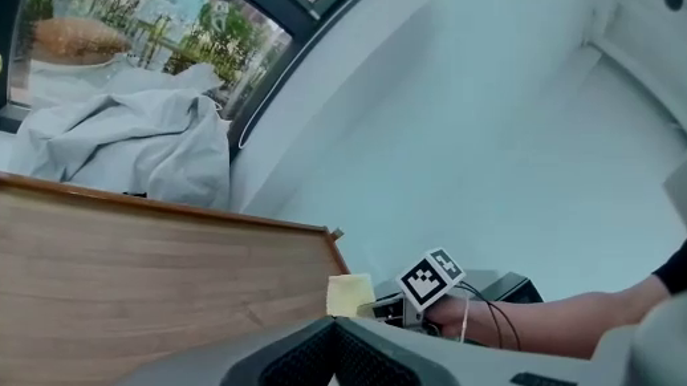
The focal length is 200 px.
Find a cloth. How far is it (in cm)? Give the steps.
Location: (349, 293)
Edges: (326, 295), (374, 295)
Apparent size = 374 - 326 = 48 px
Real size ≈ 9.5 cm
Depth = focal length × real size / apparent size = 200 × 9.5 / 48 = 39.6 cm
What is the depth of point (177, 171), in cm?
36.6
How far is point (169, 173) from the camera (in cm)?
35.4
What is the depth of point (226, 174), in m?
0.452
